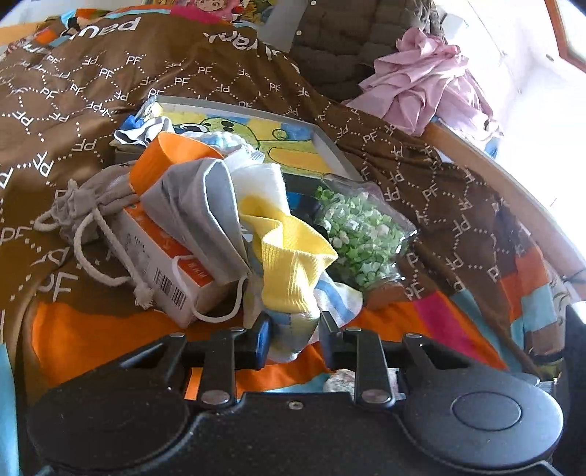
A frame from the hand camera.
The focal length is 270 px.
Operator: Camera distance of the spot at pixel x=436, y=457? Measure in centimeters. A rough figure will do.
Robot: 4
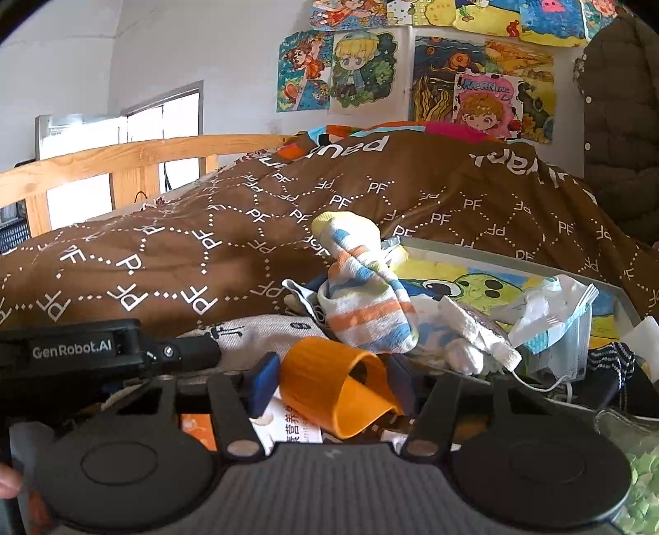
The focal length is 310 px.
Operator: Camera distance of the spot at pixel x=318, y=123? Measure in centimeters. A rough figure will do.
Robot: 109
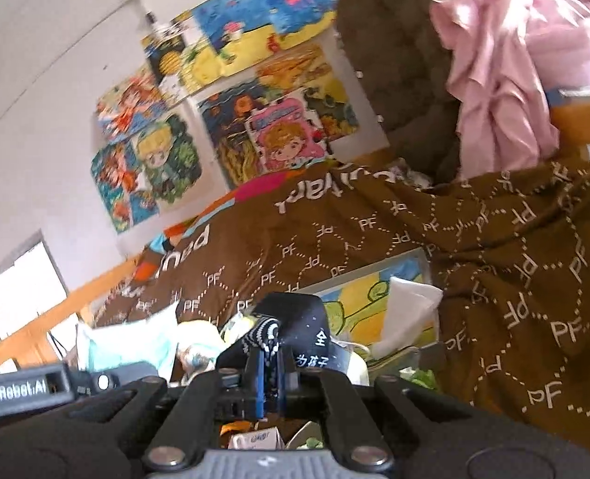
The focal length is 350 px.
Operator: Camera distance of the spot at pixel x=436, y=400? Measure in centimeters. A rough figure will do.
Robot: 7
